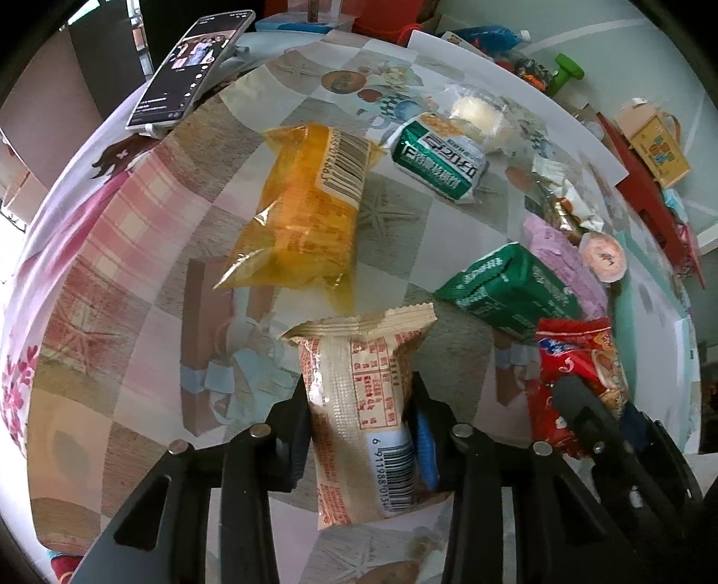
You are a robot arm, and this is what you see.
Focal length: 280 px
Give me the range from the camera to the barcode at <394, 472>. A rough figure will do.
Answer:
About 9 centimetres.
Could you estimate how far pixel <258, 356> is from the camera? A rough figure will do.
Answer:
About 13 centimetres.
What is the depth value of the yellow packet at <305, 211>? A rough figure will do.
Answer:
About 10 centimetres.
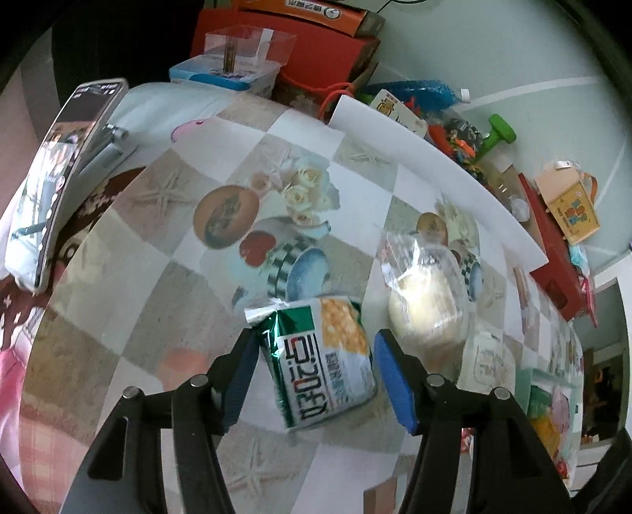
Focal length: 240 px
Give me the range from the camera to the tablecloth at <158, 308>. A rough figure will do.
Answer:
About 12 centimetres.
Could you estimate how far the green snack packet at <320, 368> is from the camera? A rough figure will do.
Answer:
About 11 centimetres.
What is the depth value of pixel <447, 344>? A rough figure will do.
Answer:
About 14 centimetres.
